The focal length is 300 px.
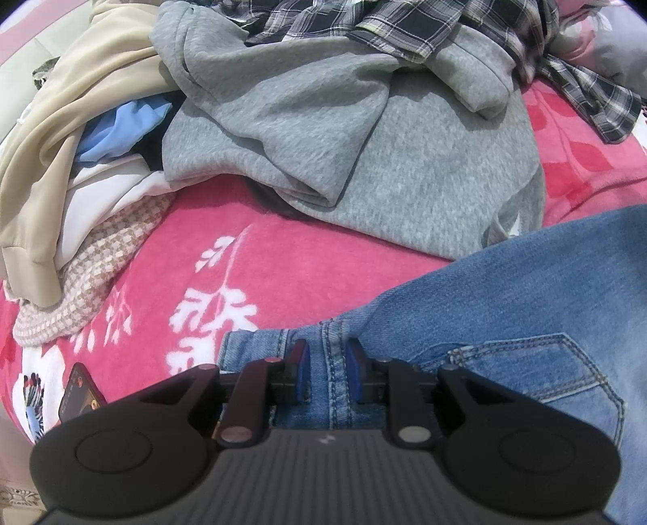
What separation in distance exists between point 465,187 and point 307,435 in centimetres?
20.2

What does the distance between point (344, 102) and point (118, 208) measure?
23.0 centimetres

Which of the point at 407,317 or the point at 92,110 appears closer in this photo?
the point at 407,317

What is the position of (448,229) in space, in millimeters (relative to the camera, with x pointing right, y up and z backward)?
(81, 32, -186)

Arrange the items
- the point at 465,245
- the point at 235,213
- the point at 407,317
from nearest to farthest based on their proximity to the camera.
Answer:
the point at 407,317
the point at 465,245
the point at 235,213

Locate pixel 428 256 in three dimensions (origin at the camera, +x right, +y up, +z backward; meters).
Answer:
(0.067, 0.014, -0.190)

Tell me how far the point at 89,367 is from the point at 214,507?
0.282 meters

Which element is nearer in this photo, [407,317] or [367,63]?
[407,317]

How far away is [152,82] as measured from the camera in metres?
0.213

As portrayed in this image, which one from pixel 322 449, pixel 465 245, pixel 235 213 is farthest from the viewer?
pixel 235 213

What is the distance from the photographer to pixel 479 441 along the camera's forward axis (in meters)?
0.055

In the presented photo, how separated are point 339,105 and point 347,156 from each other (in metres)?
0.043

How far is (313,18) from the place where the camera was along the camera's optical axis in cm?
20.3

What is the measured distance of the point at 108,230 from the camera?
0.830 ft

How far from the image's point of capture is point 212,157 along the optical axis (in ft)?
0.704

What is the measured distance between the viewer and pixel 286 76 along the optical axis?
0.658 feet

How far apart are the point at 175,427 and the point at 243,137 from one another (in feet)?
0.709

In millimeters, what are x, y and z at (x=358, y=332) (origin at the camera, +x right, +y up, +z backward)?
(17, -28, -154)

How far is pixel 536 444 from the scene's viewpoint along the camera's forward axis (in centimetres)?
4.9

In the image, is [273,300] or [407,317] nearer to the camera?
[407,317]

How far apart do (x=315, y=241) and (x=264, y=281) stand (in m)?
0.046

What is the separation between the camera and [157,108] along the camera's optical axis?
9.02 inches

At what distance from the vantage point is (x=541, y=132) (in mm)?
215
